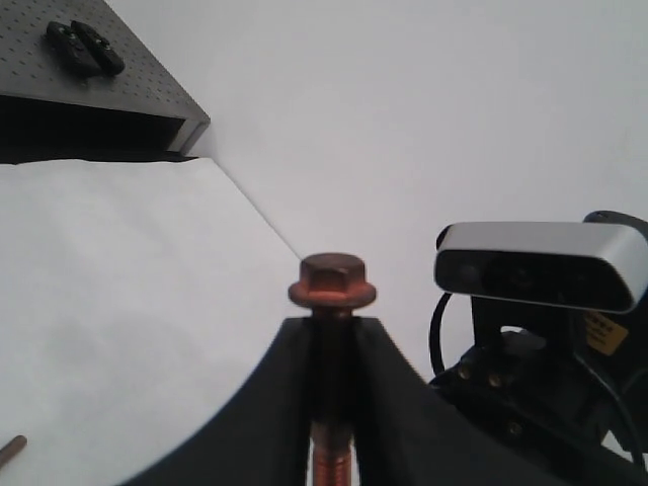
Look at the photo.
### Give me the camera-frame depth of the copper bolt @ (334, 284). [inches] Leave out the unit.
4.3

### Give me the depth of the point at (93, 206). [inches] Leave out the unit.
23.9

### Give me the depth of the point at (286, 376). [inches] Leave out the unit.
3.5

